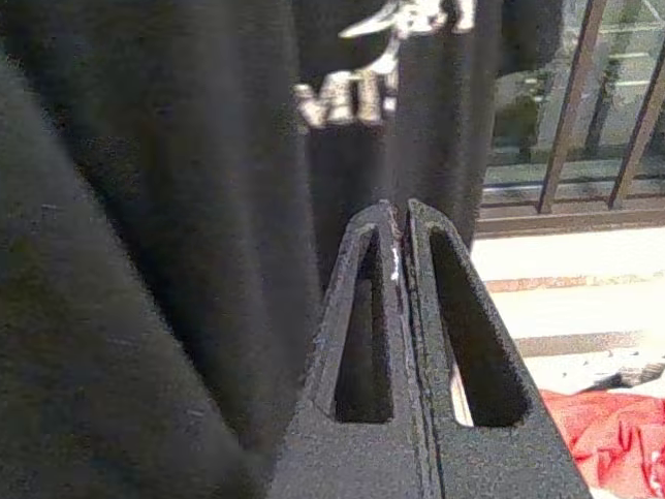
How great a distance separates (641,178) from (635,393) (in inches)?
17.49

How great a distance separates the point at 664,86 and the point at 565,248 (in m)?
0.306

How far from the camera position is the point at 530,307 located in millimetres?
1245

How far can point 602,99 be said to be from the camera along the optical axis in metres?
1.048

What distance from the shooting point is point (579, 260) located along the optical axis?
1168 mm

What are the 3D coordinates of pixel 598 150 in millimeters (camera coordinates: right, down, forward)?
(440, -165, 1128)

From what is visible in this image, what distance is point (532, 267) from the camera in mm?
1161

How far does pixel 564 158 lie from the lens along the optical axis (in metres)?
1.128

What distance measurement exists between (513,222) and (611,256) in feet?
0.586

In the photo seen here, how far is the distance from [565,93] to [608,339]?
552 mm

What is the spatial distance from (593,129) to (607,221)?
18.1 centimetres

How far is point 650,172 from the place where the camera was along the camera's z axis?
3.893 ft

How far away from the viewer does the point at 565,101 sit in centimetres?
103.2

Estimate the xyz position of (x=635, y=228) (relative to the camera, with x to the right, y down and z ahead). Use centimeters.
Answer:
(53.4, -3.7, 120.1)

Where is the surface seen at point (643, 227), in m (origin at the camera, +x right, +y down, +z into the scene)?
(0.549, -0.039, 1.202)

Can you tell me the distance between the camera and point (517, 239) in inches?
47.21

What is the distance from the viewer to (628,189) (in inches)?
46.41
